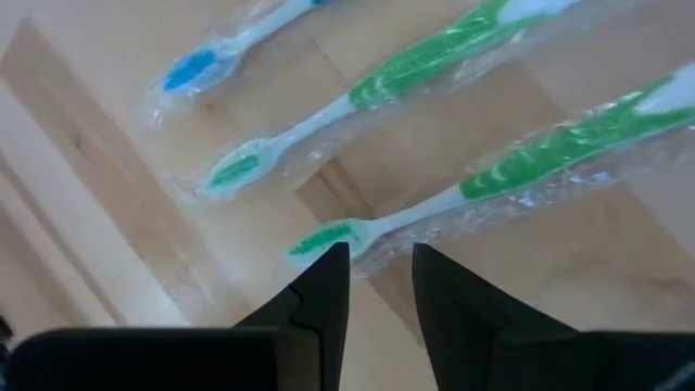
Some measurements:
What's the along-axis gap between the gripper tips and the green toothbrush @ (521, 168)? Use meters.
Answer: ~0.010 meters.
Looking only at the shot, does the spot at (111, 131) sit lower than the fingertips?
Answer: No.
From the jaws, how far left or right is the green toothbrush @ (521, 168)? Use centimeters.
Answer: Right 4.4 centimeters.
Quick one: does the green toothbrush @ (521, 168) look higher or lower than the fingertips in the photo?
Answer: Higher.
